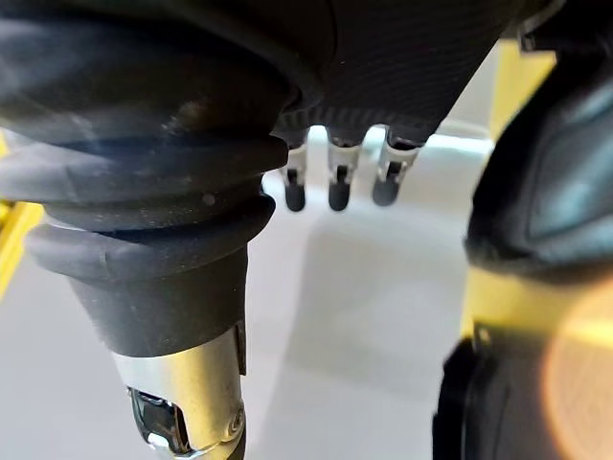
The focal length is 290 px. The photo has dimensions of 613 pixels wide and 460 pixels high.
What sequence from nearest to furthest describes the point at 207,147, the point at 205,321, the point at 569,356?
the point at 207,147, the point at 205,321, the point at 569,356

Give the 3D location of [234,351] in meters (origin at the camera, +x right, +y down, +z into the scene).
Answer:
(-0.022, 0.038, 0.100)

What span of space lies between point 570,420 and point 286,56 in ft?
0.657

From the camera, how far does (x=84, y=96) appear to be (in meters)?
0.046

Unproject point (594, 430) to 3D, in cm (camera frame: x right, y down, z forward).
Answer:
(13.9, 8.9, 13.1)

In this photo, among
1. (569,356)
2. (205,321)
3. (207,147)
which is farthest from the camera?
(569,356)

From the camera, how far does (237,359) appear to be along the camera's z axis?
4.07 inches

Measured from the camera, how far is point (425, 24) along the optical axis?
61 mm

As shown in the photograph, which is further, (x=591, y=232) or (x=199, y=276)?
(x=591, y=232)

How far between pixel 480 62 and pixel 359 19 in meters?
0.040

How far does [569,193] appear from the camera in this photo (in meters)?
0.119

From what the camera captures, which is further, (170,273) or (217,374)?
(217,374)

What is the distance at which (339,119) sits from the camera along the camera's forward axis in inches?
4.00

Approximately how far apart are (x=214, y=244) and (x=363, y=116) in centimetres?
6.7

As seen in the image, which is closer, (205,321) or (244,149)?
(244,149)

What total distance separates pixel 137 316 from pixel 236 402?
52 mm

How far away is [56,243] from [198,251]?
2.9cm

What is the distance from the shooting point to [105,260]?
6.1cm

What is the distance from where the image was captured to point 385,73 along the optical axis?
0.076m

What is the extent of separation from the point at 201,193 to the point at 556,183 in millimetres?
145

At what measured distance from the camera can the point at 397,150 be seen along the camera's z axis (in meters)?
0.137

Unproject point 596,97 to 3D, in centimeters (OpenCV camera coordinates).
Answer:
(11.0, -5.3, 10.4)

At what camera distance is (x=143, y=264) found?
63 mm
